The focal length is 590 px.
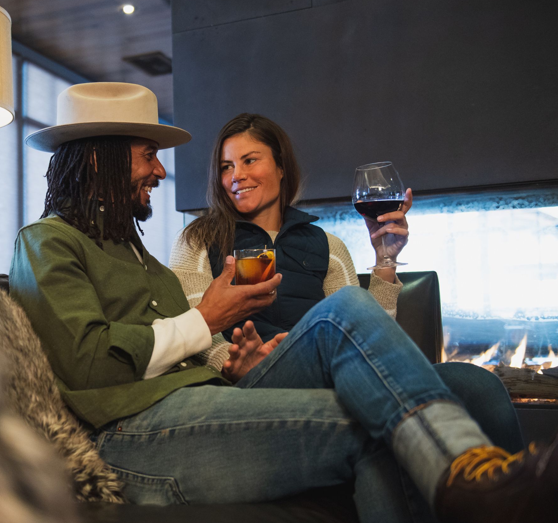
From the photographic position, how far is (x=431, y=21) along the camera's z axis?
2.77 meters

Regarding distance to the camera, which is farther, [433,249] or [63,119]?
[433,249]

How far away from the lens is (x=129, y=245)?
1461 millimetres

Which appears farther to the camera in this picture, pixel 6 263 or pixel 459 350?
pixel 6 263

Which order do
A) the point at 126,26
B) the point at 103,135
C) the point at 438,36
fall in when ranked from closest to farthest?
the point at 103,135, the point at 438,36, the point at 126,26

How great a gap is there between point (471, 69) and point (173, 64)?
5.05 feet

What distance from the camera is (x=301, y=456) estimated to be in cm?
101

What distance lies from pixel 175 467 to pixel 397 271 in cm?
191

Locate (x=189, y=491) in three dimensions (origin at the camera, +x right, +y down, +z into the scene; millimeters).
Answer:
(-154, 396, 1013)

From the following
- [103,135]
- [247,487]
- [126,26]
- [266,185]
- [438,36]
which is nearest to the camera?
[247,487]

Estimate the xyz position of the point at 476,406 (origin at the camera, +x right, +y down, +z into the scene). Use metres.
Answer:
(0.39, 0.29, 1.18)

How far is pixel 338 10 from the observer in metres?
2.91

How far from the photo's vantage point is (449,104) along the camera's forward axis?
273cm

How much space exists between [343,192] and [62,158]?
161 cm

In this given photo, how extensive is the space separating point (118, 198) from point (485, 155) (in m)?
1.82

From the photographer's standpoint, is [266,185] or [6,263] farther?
[6,263]

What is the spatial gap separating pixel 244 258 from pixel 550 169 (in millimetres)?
1775

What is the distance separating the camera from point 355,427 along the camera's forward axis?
101 centimetres

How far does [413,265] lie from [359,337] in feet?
6.40

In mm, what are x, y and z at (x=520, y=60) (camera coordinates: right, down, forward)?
(1069, -889, 2650)

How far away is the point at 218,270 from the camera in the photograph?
1886mm

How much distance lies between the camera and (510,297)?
2.74 metres

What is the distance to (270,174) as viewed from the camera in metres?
2.12
